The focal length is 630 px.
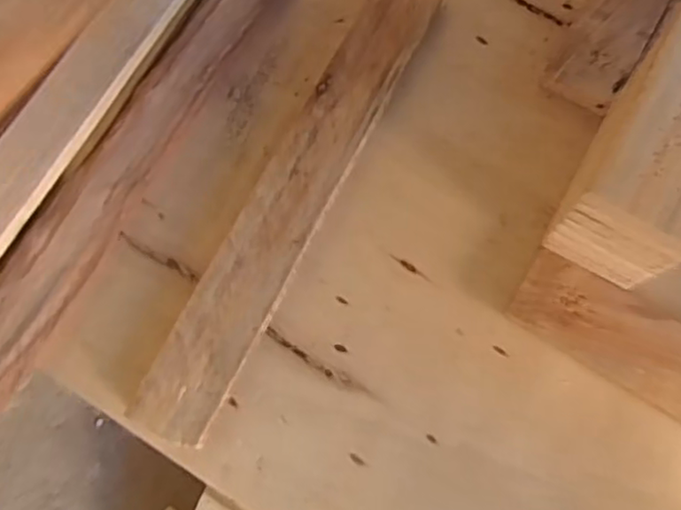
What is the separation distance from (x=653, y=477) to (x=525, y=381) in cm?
8.9

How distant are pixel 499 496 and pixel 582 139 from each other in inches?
9.38

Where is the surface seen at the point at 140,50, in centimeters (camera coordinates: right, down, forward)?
(-13.6, -14.2, 43.6)

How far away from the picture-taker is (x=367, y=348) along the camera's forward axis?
405 mm

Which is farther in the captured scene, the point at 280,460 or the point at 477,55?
the point at 477,55

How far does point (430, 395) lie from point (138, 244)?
21.5 centimetres

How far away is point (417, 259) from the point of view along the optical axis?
0.41m

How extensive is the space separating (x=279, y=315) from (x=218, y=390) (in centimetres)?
5.7

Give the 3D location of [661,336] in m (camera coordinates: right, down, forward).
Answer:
(0.192, 0.048, 0.370)

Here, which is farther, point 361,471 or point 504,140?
point 504,140

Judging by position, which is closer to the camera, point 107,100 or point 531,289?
point 531,289

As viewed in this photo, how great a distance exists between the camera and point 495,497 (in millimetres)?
371

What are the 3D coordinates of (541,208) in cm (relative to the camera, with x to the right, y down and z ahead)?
(13.5, -3.2, 41.4)

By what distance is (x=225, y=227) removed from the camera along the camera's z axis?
43.5 cm

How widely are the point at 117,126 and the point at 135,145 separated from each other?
1.9 centimetres

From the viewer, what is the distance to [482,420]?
38.4 centimetres

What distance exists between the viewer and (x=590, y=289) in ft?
1.25

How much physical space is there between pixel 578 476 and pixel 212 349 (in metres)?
0.23

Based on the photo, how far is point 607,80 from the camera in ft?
1.36

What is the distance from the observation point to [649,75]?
12.13 inches

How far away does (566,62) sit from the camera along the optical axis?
41.8cm
